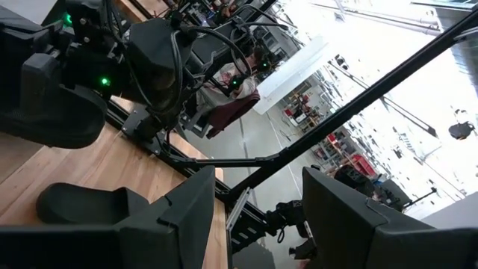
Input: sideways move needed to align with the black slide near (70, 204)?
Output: left by 301 millimetres
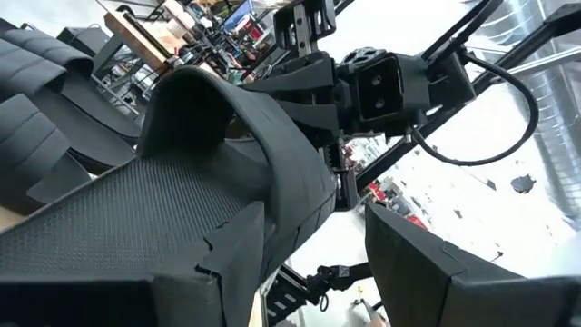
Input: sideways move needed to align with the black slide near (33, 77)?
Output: left by 302 millimetres
